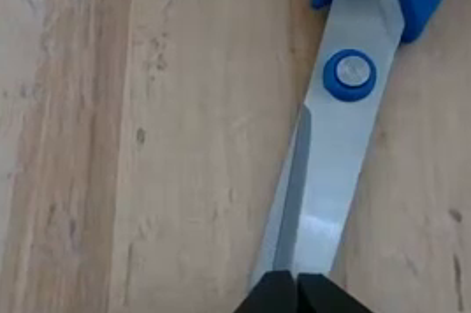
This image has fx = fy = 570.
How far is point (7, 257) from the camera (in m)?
0.12
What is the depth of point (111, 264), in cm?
11.5
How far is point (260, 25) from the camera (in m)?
0.13
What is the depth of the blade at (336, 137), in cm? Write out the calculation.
Physical size ≈ 1.4 cm
Endpoints: (298, 126), (367, 147)
Apparent size = sqrt((367 - 298)^2 + (147 - 126)^2) = 72 px
Distance from the camera = focal length * physical size / apparent size = 570 * 1.4 / 72 = 11.1 cm
